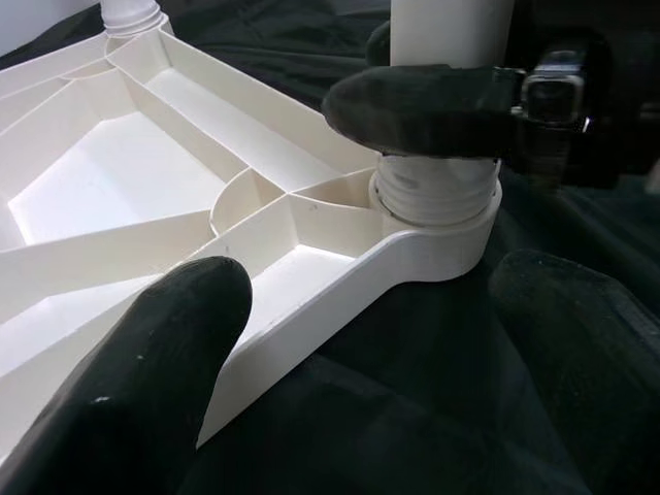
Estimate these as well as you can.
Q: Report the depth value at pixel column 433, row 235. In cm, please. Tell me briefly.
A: Pixel column 433, row 235 lies at roughly 13.9cm from the camera.
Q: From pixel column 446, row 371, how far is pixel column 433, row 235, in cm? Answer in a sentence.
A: A string stretched from pixel column 446, row 371 to pixel column 433, row 235 would measure 4.5cm.
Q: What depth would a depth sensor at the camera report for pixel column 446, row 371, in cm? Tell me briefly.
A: Measured from the camera, pixel column 446, row 371 is 13.7cm away.
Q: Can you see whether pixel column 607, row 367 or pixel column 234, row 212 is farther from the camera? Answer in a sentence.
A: Out of pixel column 607, row 367 and pixel column 234, row 212, the one further from the camera is pixel column 234, row 212.
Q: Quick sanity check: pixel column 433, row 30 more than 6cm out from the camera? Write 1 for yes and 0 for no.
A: 1
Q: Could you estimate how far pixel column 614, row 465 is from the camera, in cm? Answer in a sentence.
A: Relative to the camera, pixel column 614, row 465 sits at a depth of 6.1cm.
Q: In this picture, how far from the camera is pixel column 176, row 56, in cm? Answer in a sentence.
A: By my estimate, pixel column 176, row 56 is 29.0cm from the camera.
